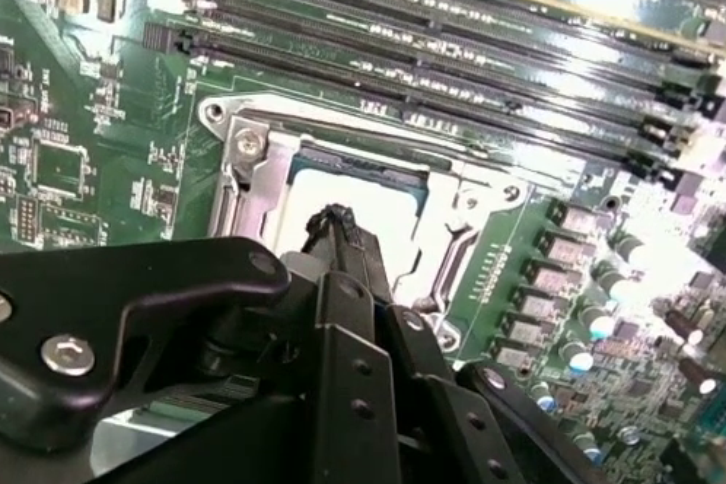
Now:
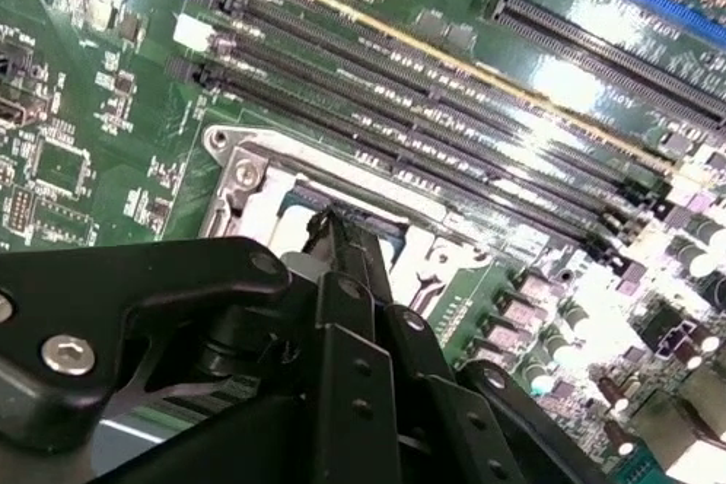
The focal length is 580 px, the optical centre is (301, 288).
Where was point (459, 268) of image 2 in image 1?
[491, 212]
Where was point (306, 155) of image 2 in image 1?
[309, 113]
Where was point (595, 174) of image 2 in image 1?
[628, 82]
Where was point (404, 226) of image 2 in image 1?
[424, 174]
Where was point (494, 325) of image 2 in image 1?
[539, 269]
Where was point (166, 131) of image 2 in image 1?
[160, 113]
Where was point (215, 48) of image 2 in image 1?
[193, 12]
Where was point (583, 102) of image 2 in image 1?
[604, 3]
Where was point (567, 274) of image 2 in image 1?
[612, 201]
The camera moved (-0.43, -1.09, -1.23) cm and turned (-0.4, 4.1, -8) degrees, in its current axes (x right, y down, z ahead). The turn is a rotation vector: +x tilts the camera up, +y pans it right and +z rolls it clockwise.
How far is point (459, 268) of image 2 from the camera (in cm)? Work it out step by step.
Same point in image 1: (491, 212)
Lens distortion: small
With the camera's turn undone = (491, 212) rotated by (0.4, -4.1, 8) degrees = (455, 233)
Disparity in y = 233 - 268 = -35 px
Pixels from centre = 233 - 288 = -55 px
Depth = (focal length * move down - pixels from centre * move ahead) / disparity = (580 * (-1.09) - (-55) * (-1.23)) / (-35) = (-632.2 - 67.65) / (-35) = -699.85 / (-35) = 20.0 cm
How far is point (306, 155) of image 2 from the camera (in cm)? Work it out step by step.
Same point in image 1: (309, 113)
Lens distortion: small
With the camera's turn undone = (309, 113) rotated by (0.4, -4.1, 8) degrees = (292, 109)
Disparity in y = 109 - 155 = -46 px
Pixels from centre = 109 - 288 = -179 px
Depth = (focal length * move down - pixels from centre * move ahead) / disparity = (580 * (-1.09) - (-179) * (-1.23)) / (-46) = (-632.2 - 220.17) / (-46) = -852.37 / (-46) = 18.5 cm
